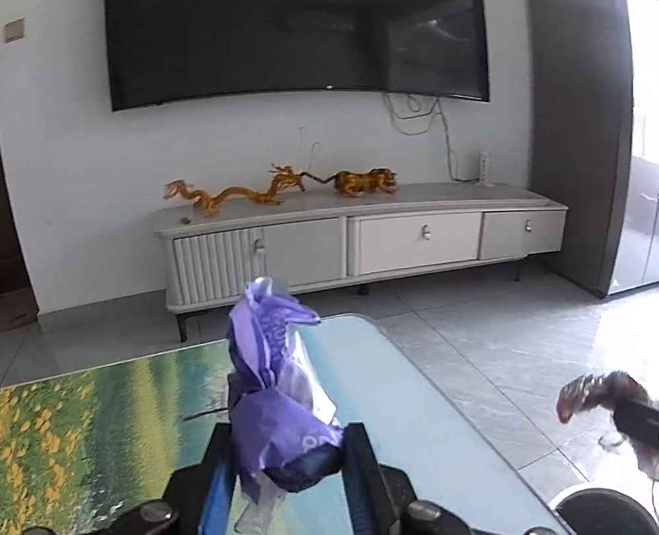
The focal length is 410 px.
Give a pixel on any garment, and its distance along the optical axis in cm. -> I can't see the garment here.
